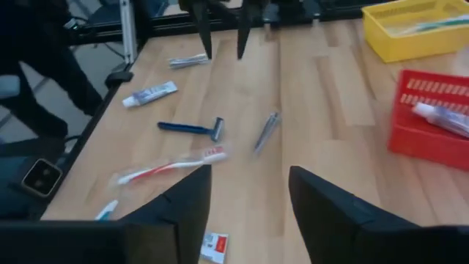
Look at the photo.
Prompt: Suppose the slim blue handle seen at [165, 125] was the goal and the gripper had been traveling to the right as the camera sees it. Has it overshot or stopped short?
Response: overshot

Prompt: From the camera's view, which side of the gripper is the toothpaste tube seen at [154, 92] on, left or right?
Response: left

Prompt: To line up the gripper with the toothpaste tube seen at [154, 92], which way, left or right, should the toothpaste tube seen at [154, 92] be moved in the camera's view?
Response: right

